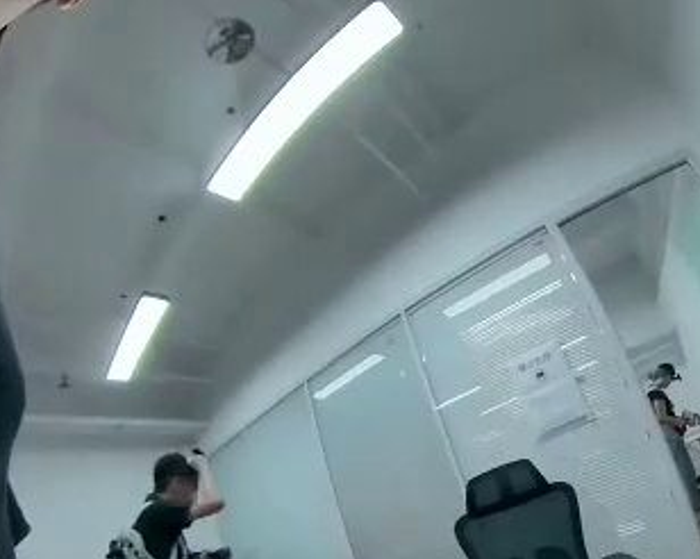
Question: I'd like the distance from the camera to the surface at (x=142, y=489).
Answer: 3.37m

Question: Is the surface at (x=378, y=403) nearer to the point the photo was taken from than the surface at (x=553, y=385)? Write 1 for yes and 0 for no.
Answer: 0

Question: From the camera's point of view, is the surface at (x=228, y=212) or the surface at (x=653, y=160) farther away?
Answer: the surface at (x=228, y=212)

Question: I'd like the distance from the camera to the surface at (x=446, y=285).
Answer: 2.20m

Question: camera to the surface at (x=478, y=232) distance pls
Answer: 2.19m

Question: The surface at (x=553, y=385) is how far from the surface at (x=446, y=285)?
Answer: 0.95m

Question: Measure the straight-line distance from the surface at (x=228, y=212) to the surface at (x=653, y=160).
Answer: 2.93m

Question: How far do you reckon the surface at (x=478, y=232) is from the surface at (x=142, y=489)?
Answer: 4.31m

